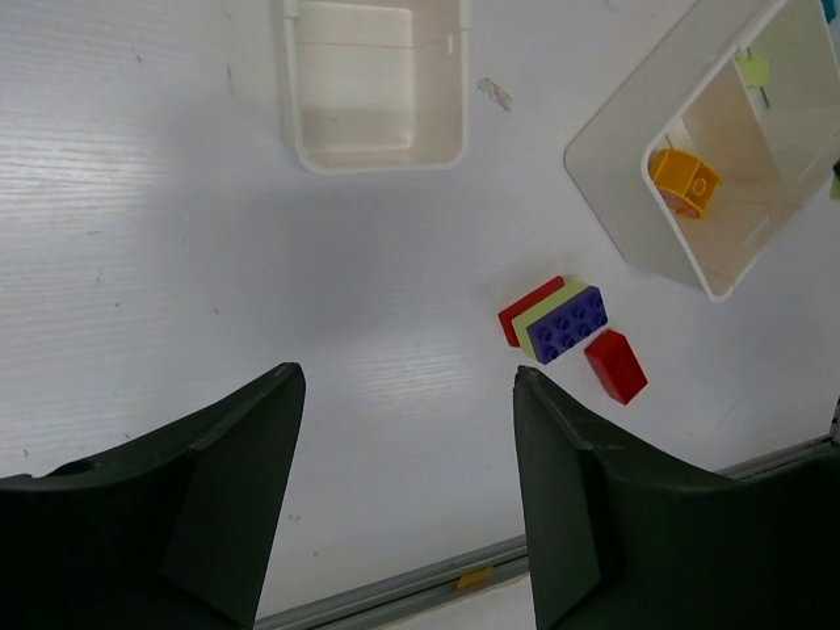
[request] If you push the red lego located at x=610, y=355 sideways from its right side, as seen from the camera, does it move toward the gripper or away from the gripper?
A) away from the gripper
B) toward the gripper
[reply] B) toward the gripper
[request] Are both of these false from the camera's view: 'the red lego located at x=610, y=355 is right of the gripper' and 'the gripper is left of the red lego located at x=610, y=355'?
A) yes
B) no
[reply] B) no
